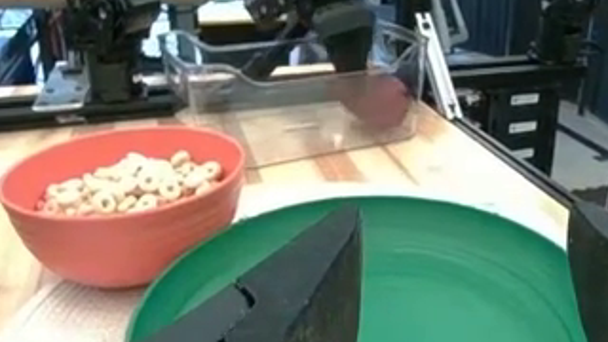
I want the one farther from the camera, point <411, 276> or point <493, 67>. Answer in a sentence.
It would be point <493, 67>.

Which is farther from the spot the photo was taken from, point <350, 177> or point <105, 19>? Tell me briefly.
point <105, 19>

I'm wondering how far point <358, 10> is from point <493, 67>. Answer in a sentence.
I get 331 mm.

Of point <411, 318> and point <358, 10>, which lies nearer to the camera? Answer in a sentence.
It's point <411, 318>.

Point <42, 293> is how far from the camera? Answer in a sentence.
The depth is 434 mm.

